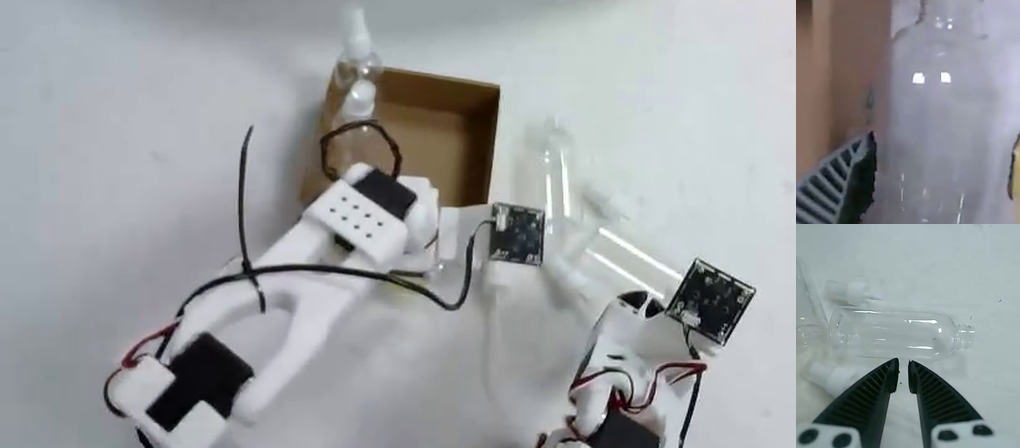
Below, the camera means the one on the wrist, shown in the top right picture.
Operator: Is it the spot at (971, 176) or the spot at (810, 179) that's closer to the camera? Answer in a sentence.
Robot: Of the two, the spot at (971, 176) and the spot at (810, 179), the one nearest the camera is the spot at (810, 179).
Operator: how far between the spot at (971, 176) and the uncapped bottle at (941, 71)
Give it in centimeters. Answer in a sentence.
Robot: A string stretched from the spot at (971, 176) to the uncapped bottle at (941, 71) would measure 4.6cm.
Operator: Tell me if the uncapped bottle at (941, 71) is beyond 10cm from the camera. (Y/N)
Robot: Y
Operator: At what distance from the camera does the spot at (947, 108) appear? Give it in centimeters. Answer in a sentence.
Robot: The spot at (947, 108) is at a depth of 17.1cm.
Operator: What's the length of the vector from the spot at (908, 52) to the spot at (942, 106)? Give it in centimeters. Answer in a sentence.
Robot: The spot at (942, 106) lies at a distance from the spot at (908, 52) of about 2.5cm.
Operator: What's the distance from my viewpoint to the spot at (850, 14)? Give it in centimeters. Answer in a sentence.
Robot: The camera depth at the spot at (850, 14) is 12.4cm.
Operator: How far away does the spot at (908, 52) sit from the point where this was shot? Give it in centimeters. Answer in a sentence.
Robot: The distance from the camera to the spot at (908, 52) is 16.6cm.
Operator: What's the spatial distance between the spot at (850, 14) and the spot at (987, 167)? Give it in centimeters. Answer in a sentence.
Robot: The straight-line distance between the spot at (850, 14) and the spot at (987, 167) is 8.7cm.
